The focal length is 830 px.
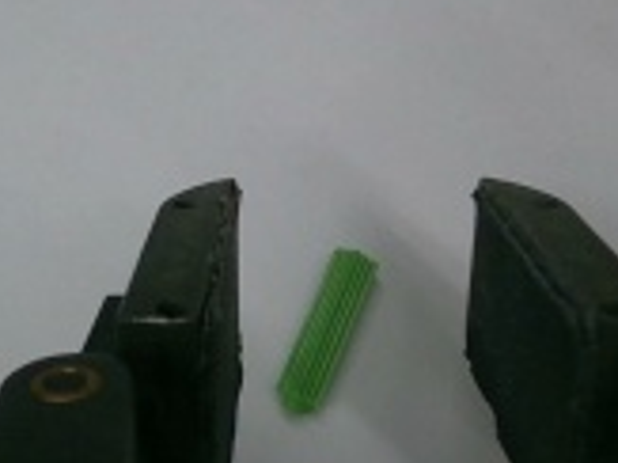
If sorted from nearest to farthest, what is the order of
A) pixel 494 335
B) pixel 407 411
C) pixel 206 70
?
1. pixel 494 335
2. pixel 407 411
3. pixel 206 70

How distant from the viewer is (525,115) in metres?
0.136

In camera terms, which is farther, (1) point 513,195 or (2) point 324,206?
(2) point 324,206

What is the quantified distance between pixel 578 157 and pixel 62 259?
8.5 centimetres

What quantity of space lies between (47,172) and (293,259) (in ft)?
0.148

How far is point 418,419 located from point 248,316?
1.16 inches

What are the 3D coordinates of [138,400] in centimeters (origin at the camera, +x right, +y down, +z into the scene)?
(-1.5, 1.5, 7.2)

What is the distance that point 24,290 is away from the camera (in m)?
0.131

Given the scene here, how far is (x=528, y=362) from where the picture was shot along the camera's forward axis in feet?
0.276

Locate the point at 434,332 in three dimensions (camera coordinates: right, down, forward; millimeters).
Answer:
(19, 15, 125)

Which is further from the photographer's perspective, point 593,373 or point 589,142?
point 589,142

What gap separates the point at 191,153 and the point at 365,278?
0.037 m

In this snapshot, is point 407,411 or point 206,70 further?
point 206,70

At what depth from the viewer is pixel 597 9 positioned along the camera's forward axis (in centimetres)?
14.2

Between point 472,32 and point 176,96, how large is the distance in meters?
0.052

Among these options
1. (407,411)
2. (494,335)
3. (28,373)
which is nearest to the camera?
(28,373)

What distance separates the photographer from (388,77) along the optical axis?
140 mm

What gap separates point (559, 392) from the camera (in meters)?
0.077

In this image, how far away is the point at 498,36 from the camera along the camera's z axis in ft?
0.465

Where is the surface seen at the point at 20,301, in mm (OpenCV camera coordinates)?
(-46, 11, 131)

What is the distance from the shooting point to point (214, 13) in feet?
0.484

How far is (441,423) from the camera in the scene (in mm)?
120
